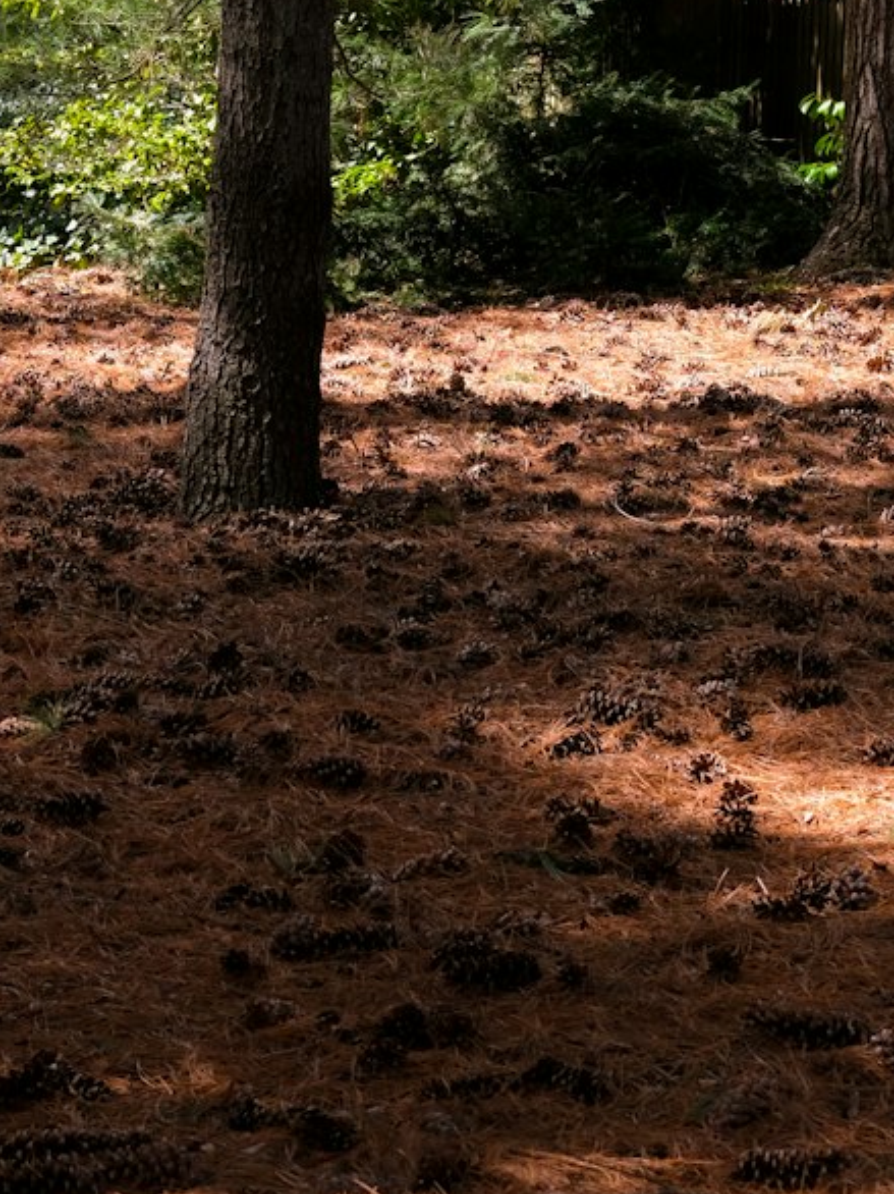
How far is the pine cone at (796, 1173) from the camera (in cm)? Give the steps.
Opposite edges: (733, 1172), (844, 1170)
Physical span ~ 16.3 cm
Span in the image = sqrt((844 - 733)**2 + (1172 - 1170)**2) = 111 px
Focal length ~ 2440 px
Distance from the camera = focal length * physical span / span in the image = 2440 * 16.3 / 111 = 358.3 cm
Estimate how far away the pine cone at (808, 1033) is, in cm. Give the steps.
Opposite edges: (744, 1023), (868, 1039)
Physical span ~ 20.7 cm
Span in the image = sqrt((868 - 744)**2 + (1039 - 1023)**2) = 125 px
Distance from the camera = focal length * physical span / span in the image = 2440 * 20.7 / 125 = 404.1 cm
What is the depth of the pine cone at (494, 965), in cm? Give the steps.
Opposite edges: (432, 959), (540, 965)
Physical span ~ 19.3 cm
Span in the image = sqrt((540 - 432)**2 + (965 - 959)**2) = 108 px
Distance from the camera = focal length * physical span / span in the image = 2440 * 19.3 / 108 = 436.0 cm
